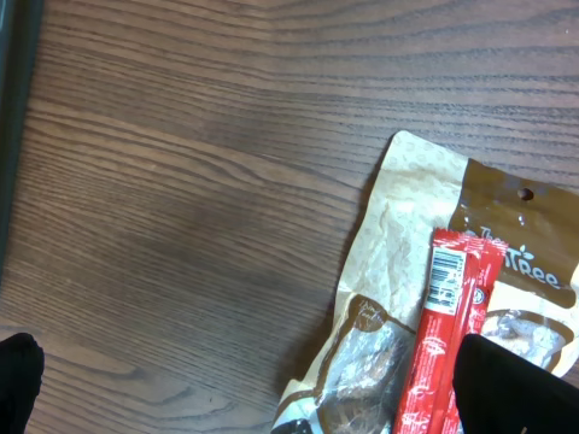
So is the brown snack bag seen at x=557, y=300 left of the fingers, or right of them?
Right.
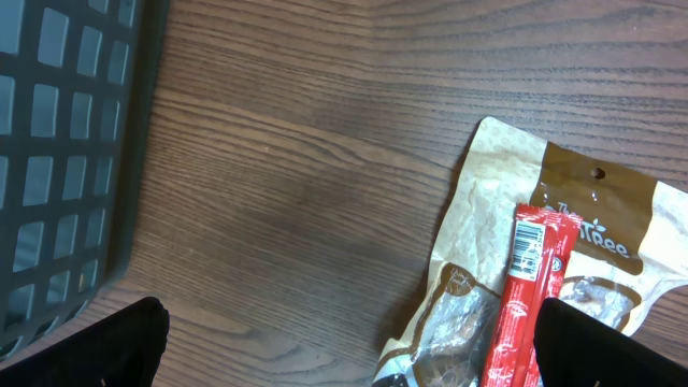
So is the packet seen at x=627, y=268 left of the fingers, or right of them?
Right.
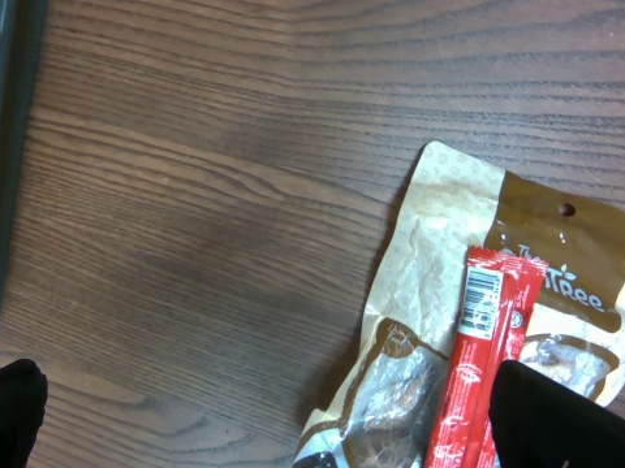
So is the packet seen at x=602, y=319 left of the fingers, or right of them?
Right.
